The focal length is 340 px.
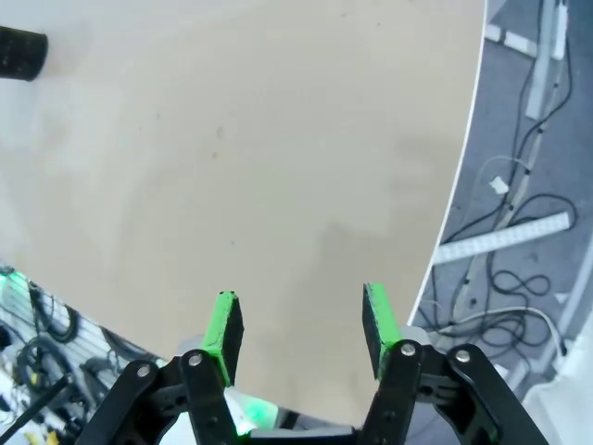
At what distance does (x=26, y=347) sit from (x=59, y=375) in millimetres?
124

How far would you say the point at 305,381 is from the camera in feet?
1.144

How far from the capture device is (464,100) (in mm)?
257

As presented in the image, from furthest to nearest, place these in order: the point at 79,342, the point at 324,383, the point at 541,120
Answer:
the point at 541,120 → the point at 79,342 → the point at 324,383

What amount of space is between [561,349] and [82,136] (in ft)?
5.664

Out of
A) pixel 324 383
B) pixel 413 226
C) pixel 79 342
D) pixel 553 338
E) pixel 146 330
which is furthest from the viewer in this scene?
pixel 553 338

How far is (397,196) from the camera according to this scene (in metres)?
0.288

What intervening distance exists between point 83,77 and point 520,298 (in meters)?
1.447

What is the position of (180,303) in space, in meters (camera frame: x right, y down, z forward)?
(-0.135, 0.086, 0.365)

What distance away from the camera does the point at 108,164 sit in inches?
13.91

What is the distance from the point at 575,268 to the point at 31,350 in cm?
188.3

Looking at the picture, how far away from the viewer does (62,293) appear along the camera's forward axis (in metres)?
0.422

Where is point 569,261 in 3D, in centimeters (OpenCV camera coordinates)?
(107.6, 13.1, 101.3)

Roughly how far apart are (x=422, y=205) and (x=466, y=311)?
1.075 metres

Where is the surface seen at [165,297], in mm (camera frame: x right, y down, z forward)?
(-155, 80, 369)

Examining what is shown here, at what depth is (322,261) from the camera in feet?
1.037

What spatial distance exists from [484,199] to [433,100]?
38.30 inches

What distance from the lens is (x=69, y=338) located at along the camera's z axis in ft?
2.051

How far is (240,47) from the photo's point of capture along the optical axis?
0.293 m

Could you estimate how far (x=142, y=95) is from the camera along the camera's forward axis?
326 mm

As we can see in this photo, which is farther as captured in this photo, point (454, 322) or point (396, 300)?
point (454, 322)

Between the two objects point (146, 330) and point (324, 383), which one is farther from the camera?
point (146, 330)

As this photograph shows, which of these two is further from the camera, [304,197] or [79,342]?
[79,342]
